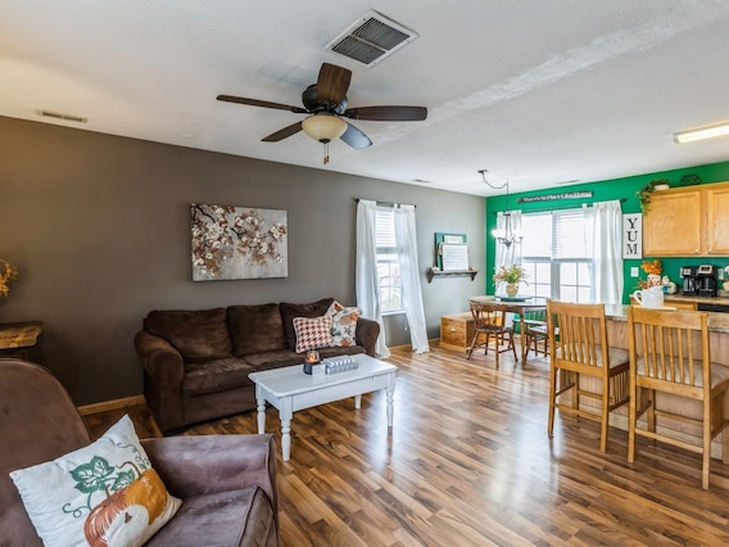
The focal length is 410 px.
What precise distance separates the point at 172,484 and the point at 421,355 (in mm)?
4520

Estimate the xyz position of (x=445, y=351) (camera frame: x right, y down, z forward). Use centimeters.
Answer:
(121, 115, 608)

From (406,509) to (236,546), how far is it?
1.22 m

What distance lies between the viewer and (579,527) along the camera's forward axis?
6.84 ft

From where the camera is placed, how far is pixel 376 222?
5.87 metres

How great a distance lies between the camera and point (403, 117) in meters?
2.58

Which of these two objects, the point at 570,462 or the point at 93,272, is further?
the point at 93,272

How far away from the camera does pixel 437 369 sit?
5.11 metres

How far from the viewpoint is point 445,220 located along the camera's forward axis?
6749mm

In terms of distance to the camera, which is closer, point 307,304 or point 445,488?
point 445,488

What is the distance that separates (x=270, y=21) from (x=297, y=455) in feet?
8.73

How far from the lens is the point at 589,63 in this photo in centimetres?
241

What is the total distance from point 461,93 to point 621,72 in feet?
3.18

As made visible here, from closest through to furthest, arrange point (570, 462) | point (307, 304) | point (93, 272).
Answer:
point (570, 462), point (93, 272), point (307, 304)

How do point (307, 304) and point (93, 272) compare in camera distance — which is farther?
point (307, 304)

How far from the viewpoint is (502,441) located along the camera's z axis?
10.1 feet

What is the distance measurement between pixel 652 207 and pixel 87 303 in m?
6.28

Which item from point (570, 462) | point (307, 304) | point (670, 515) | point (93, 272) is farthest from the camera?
point (307, 304)

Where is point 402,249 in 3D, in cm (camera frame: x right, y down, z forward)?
(56, -35, 606)

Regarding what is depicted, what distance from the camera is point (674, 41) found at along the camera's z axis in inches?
85.0

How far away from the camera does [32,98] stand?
9.78 ft

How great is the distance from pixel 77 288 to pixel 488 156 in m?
4.23

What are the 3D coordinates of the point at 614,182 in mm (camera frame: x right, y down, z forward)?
(3497, -1267, 5713)
